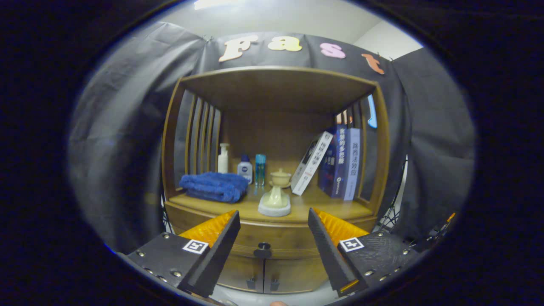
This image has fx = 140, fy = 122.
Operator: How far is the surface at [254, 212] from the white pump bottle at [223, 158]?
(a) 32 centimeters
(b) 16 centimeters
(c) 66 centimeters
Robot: a
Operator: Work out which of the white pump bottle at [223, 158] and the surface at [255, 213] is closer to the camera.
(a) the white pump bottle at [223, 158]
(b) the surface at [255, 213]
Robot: b
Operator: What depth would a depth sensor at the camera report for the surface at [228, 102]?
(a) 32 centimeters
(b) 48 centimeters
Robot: b
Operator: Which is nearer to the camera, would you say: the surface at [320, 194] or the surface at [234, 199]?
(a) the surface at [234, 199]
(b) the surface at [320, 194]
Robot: a
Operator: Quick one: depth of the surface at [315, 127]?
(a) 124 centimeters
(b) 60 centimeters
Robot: b
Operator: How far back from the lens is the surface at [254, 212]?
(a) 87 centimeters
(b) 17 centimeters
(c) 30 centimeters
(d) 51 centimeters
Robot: c
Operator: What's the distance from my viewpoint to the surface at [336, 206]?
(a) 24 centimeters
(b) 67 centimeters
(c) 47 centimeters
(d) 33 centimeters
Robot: d
